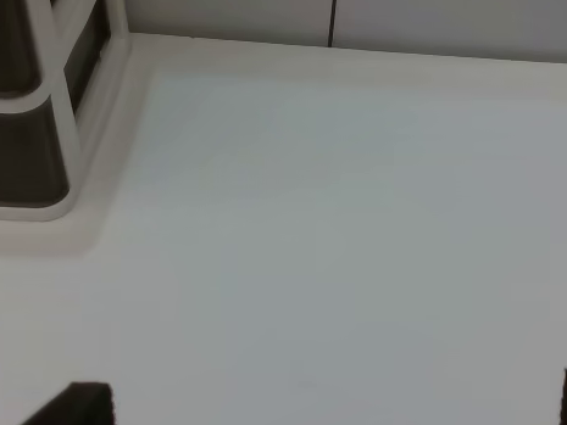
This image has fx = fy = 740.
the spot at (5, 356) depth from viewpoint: 41.4 cm.
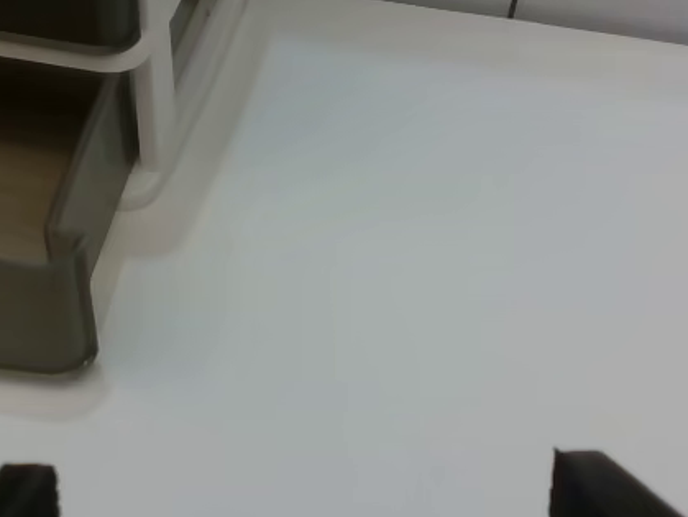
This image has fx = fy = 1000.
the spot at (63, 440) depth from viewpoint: 40.6 cm.
